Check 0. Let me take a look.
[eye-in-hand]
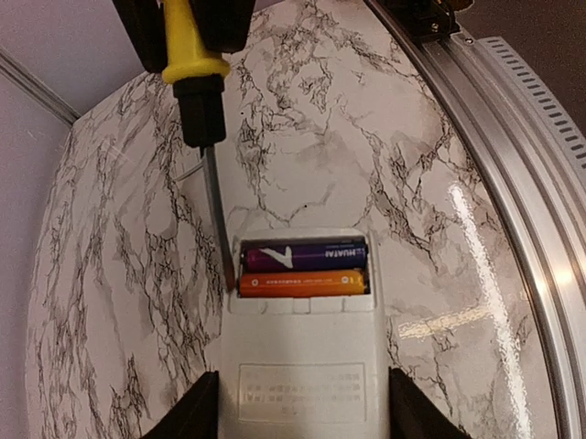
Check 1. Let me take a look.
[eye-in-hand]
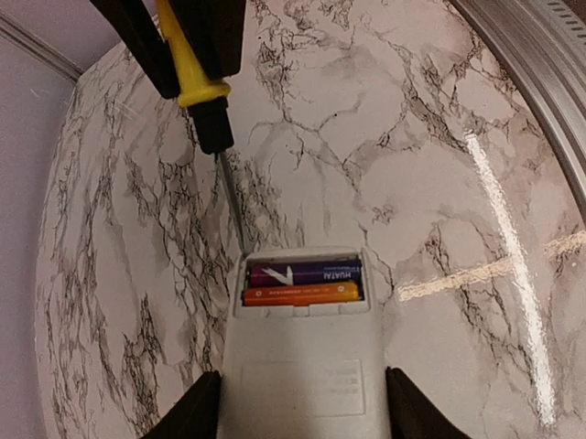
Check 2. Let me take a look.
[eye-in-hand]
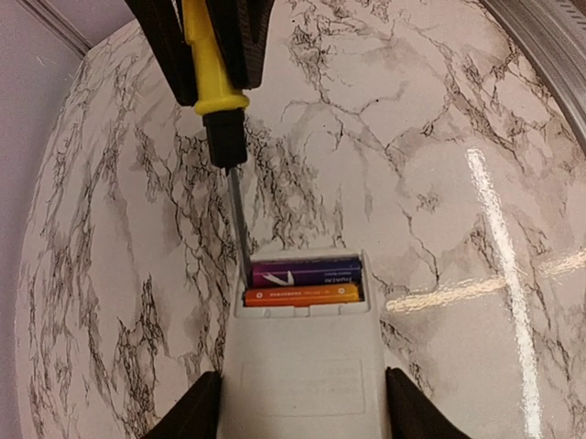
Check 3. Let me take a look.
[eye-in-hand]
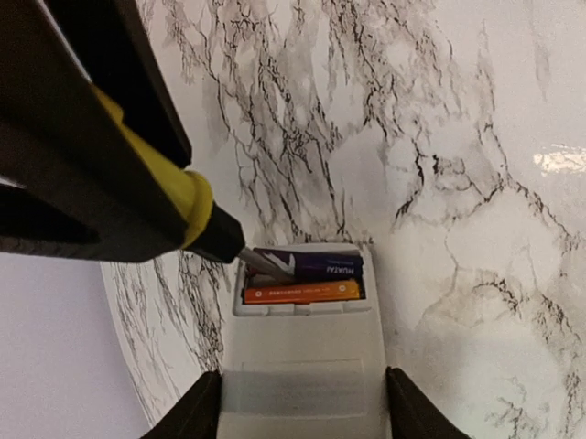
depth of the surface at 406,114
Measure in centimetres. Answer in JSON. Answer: {"value_cm": 10.8}
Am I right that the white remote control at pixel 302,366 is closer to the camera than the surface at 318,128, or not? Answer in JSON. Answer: {"value": true}
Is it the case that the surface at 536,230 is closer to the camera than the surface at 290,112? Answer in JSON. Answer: {"value": true}
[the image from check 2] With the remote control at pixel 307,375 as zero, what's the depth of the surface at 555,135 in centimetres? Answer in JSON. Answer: {"value_cm": 9.4}
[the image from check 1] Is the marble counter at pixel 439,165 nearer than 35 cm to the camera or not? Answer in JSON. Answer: {"value": true}
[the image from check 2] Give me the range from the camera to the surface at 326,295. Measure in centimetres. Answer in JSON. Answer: {"value_cm": 11.2}
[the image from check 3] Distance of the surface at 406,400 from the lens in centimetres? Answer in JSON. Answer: {"value_cm": 7.2}
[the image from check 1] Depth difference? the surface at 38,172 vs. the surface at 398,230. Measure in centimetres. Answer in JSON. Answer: {"value_cm": 26.2}
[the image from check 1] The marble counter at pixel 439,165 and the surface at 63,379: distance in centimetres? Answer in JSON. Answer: {"value_cm": 51.5}
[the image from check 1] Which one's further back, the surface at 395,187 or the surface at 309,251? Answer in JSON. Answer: {"value": "surface at 395,187"}
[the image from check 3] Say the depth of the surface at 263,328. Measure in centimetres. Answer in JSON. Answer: {"value_cm": 9.9}
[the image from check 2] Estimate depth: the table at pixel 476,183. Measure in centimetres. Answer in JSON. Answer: {"value_cm": 19.2}
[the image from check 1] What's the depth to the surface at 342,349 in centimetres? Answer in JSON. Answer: {"value_cm": 9.2}
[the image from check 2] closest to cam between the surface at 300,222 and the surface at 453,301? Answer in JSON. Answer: {"value": "surface at 453,301"}
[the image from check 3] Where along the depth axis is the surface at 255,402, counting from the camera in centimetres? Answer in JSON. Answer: {"value_cm": 8.2}
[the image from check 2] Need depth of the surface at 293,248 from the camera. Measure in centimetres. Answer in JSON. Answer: {"value_cm": 22.0}
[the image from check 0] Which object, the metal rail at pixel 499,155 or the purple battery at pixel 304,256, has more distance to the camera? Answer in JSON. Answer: {"value": "metal rail"}
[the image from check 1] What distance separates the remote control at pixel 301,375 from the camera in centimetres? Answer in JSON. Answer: {"value_cm": 8.7}
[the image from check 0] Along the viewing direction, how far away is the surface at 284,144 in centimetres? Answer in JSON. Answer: {"value_cm": 32.3}
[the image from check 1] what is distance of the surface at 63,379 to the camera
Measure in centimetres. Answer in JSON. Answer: {"value_cm": 31.2}
